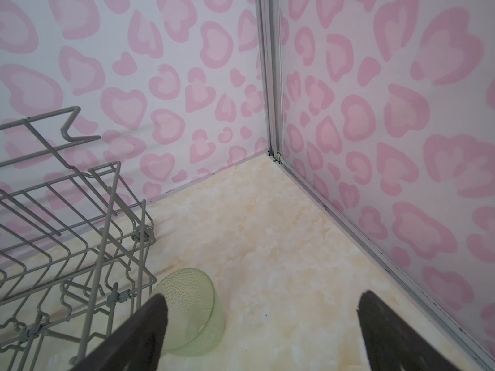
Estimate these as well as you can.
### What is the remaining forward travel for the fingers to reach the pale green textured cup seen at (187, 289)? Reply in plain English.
The pale green textured cup seen at (187, 289): 12.4 cm.

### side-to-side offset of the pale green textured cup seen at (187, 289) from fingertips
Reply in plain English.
About 9.3 cm to the left.

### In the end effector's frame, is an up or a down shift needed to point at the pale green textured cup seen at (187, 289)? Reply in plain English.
In the end effector's frame, the vertical direction toward the pale green textured cup seen at (187, 289) is down.

